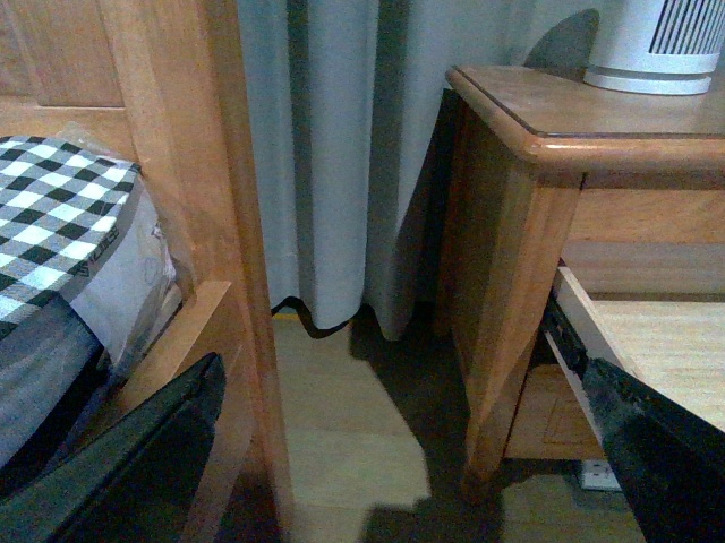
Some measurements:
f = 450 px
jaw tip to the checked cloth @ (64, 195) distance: 9.2 inches
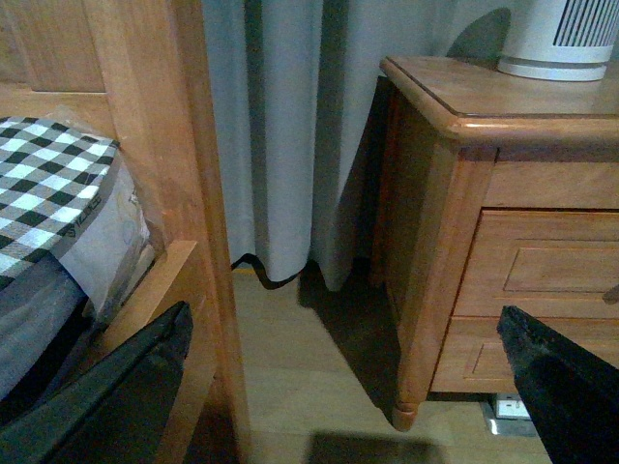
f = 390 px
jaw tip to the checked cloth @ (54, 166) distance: 9.2 inches
